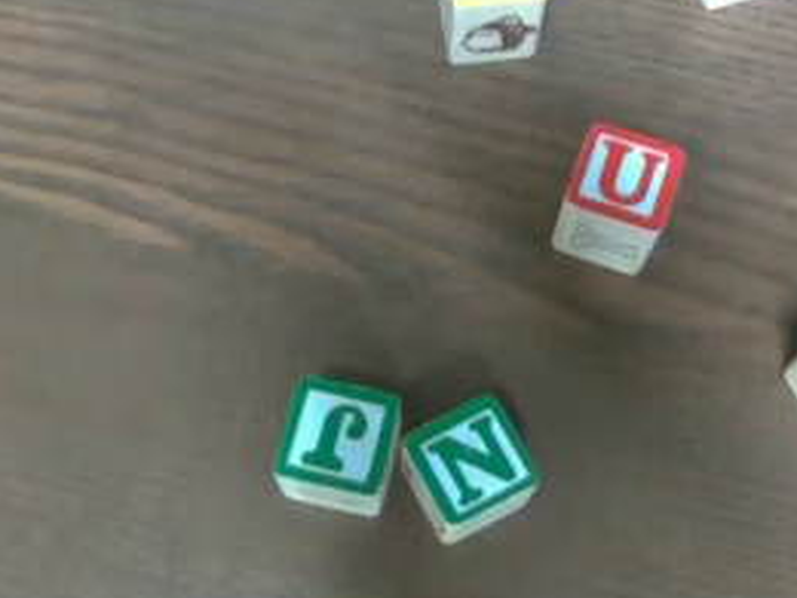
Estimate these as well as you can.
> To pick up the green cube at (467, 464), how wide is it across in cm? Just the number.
3.2
